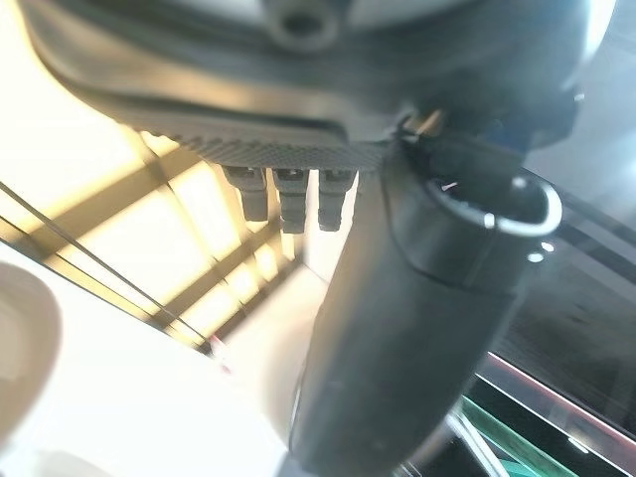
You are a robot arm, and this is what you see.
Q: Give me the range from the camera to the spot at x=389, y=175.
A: 6.3 centimetres
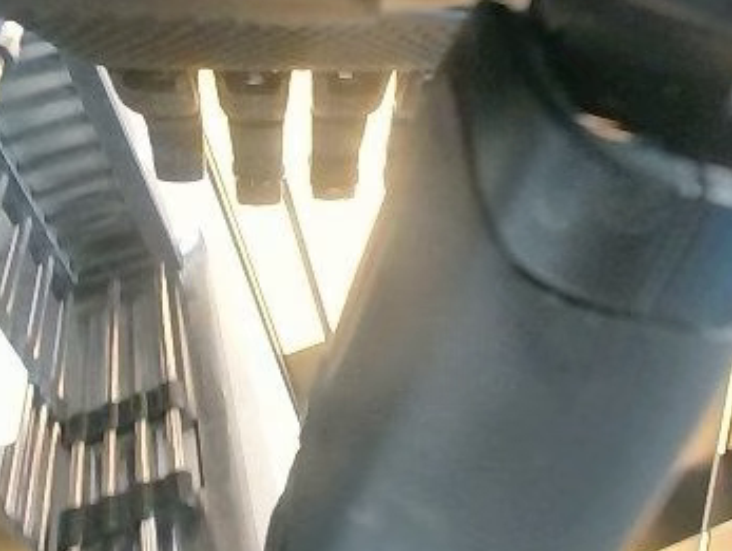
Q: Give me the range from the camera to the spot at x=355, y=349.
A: 6.4 centimetres
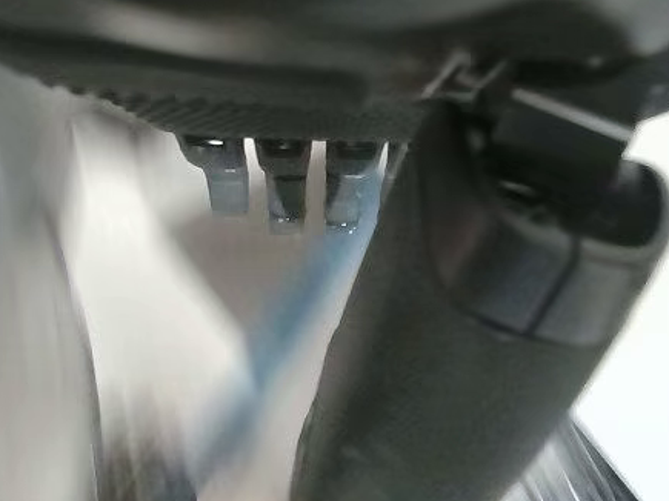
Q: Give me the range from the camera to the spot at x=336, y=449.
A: 8.2 centimetres
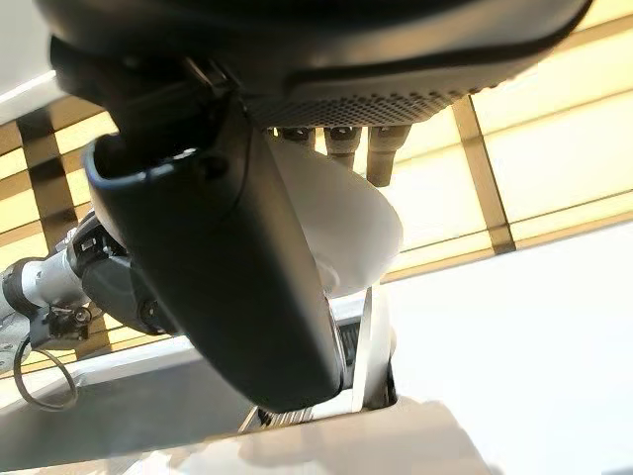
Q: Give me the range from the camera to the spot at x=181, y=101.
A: 4.5 centimetres
